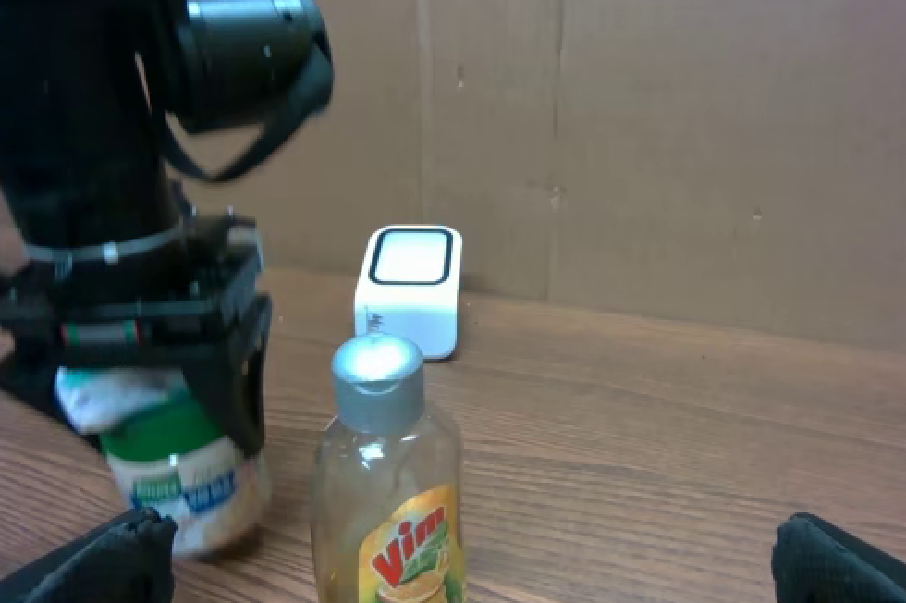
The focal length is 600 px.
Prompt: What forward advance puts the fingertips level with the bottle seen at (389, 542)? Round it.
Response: Roughly 4 inches.

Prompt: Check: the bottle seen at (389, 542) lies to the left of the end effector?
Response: Yep.

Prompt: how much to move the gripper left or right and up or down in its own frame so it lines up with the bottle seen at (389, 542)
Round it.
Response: Left by 1 inch / down by 4 inches.

